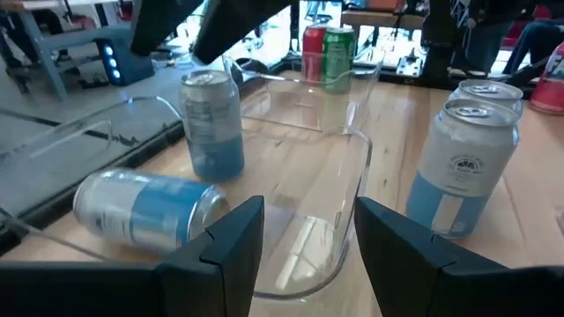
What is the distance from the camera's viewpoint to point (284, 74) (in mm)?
703

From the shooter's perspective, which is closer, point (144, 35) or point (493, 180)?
point (144, 35)

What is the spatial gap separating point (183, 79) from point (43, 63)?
3615mm

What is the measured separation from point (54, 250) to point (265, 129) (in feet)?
0.992

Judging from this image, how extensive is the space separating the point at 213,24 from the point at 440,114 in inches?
7.97

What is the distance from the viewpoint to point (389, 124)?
0.469 metres

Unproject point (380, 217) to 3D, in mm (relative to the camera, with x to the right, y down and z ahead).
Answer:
(28, 17, 85)

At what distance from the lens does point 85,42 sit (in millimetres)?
3058

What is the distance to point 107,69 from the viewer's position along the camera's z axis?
10.958 feet

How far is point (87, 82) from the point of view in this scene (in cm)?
344.3

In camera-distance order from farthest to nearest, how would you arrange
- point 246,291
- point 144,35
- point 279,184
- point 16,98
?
point 16,98
point 279,184
point 144,35
point 246,291

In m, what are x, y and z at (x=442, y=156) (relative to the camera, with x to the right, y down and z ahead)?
(0.135, -0.004, 0.242)

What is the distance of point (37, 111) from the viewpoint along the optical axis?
288.4 centimetres

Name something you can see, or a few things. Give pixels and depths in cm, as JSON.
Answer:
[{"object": "silver-blue can", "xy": [141, 207], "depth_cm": 22.1}]

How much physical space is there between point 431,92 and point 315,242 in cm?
48.1

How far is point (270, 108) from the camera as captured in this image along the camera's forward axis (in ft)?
1.747

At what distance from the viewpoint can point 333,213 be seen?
0.988 ft

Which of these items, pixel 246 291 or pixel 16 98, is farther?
pixel 16 98
